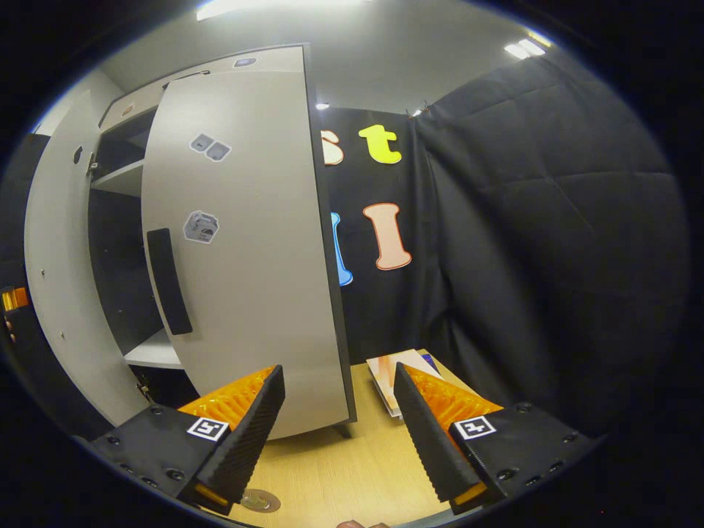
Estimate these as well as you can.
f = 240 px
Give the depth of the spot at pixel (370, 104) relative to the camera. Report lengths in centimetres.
112
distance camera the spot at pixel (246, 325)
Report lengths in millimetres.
312
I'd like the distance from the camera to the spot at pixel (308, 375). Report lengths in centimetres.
36
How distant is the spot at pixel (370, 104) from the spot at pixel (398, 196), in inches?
30
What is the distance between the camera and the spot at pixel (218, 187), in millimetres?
273
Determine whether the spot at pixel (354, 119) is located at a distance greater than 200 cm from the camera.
no
